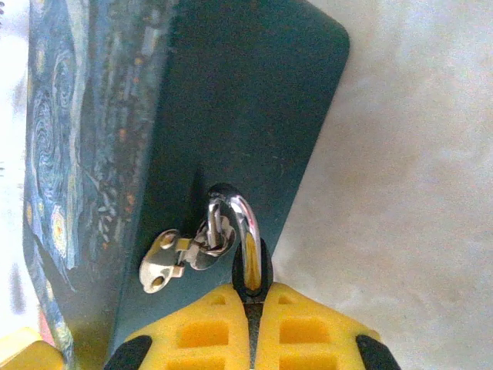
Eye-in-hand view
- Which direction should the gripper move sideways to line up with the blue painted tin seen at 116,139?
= left
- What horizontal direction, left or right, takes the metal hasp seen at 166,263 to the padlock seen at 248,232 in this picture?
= right
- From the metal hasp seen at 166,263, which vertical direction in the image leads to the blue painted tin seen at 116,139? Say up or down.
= up
